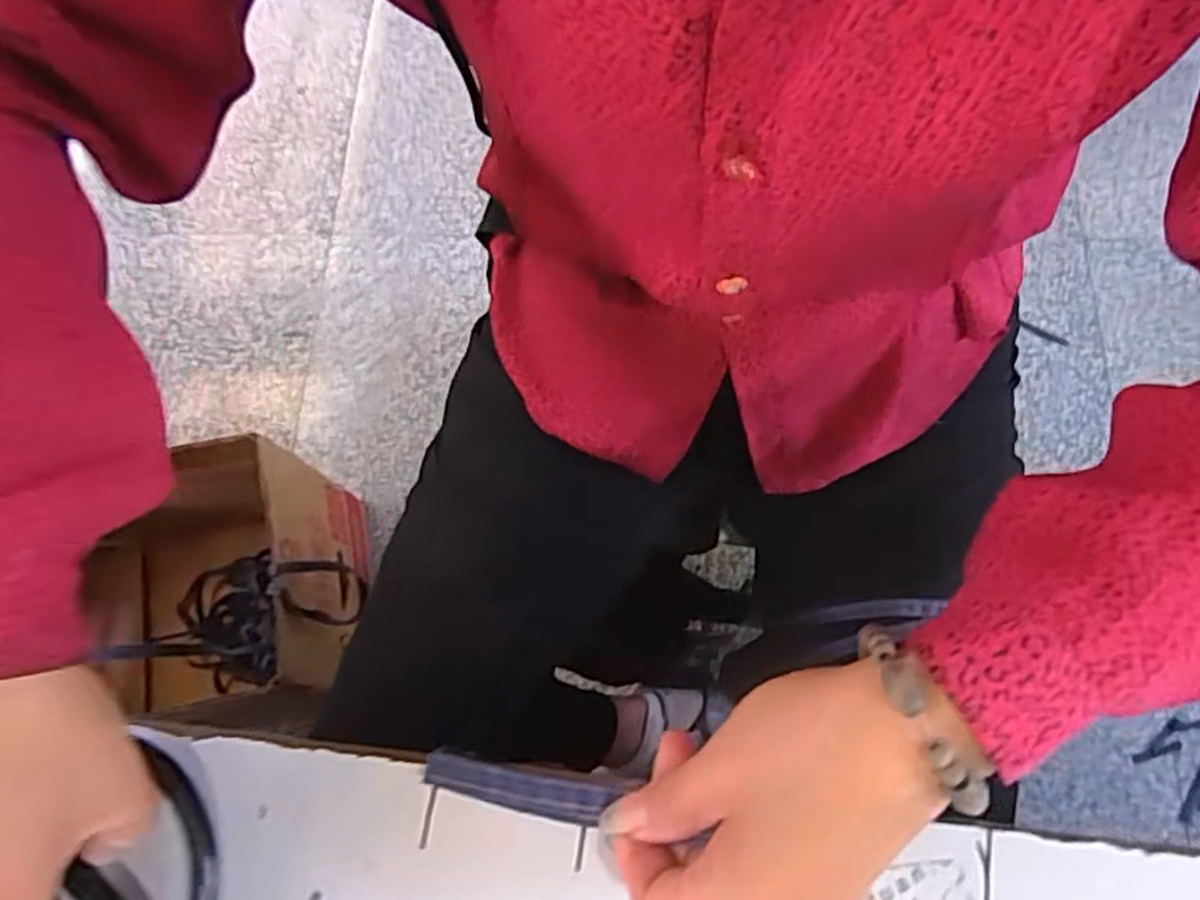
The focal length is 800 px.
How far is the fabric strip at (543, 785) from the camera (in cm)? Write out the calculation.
Edge pixels: (426, 757), (636, 788)
Real size ≈ 7.6 cm
Size in pixels = √((636 - 426)² + (788 - 757)²) = 212 px
Depth = focal length × real size / size in pixels = 800 × 7.6 / 212 = 28.7 cm
